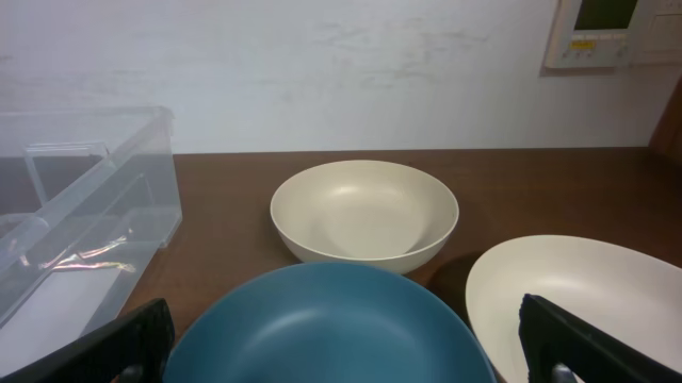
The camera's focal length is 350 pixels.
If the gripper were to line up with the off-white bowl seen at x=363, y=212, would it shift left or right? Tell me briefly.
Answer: Relative to my fingers, the off-white bowl seen at x=363, y=212 is on my right.
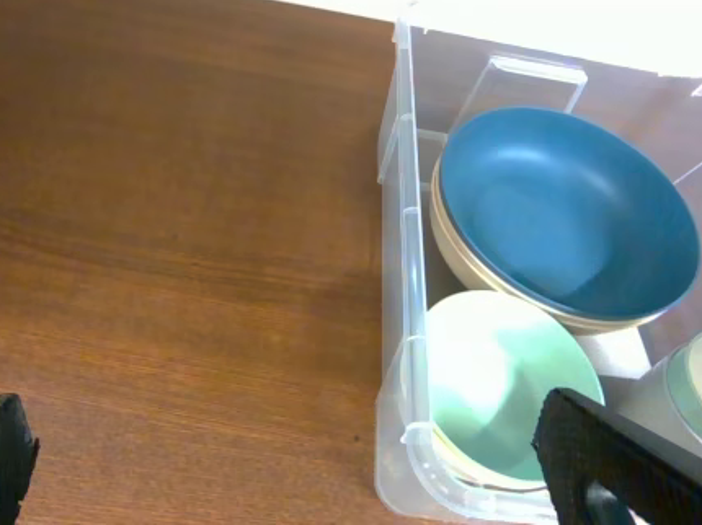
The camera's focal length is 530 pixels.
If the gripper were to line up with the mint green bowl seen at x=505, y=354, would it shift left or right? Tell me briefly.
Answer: Relative to my fingers, the mint green bowl seen at x=505, y=354 is on my right.
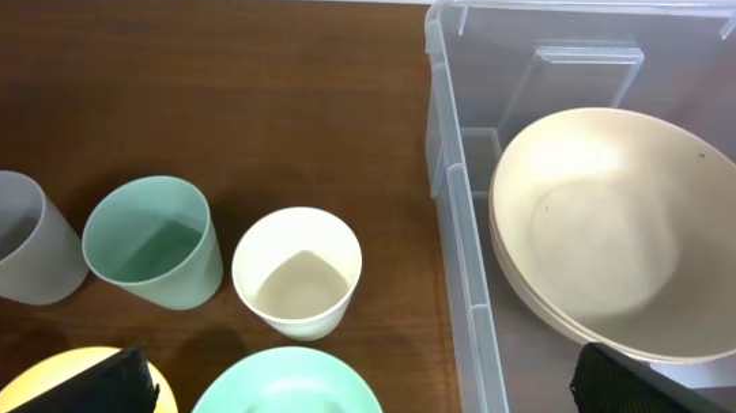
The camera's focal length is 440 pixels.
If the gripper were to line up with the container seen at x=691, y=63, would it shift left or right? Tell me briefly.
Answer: Relative to my fingers, the container seen at x=691, y=63 is on my right.
